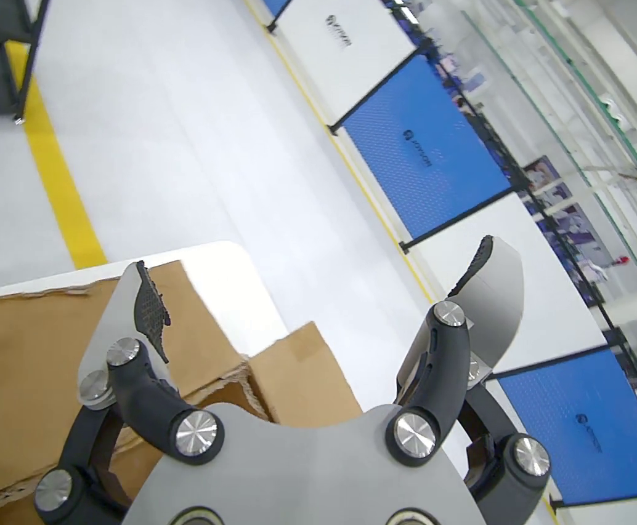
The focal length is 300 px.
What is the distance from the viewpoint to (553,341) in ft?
8.374

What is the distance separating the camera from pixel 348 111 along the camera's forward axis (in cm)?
286.6

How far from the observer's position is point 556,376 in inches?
102.67

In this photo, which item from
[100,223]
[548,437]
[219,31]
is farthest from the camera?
[548,437]

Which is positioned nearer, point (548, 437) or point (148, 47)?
point (148, 47)

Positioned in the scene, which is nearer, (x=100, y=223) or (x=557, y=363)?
(x=100, y=223)

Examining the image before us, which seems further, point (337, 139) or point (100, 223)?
point (337, 139)

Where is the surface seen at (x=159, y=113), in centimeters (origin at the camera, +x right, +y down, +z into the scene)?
(-81.9, -74.3, 141.4)

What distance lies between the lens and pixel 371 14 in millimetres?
2487

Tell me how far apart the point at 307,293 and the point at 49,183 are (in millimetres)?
1144

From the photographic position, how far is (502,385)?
2859 mm

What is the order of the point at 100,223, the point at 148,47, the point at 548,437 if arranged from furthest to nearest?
the point at 548,437
the point at 148,47
the point at 100,223

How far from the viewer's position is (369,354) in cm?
175.4

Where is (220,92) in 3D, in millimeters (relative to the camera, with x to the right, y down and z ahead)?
(-674, -1110, 1846)

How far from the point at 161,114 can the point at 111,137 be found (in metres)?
0.329

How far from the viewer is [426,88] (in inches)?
97.03

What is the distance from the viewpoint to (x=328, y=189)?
2281mm

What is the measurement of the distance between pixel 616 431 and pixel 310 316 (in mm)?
3080

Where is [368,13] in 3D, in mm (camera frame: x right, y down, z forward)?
(445, -2315, 2494)

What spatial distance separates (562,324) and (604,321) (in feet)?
1.056

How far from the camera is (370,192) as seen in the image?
2.834m

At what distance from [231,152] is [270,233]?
54.5cm

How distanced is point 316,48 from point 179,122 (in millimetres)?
2115
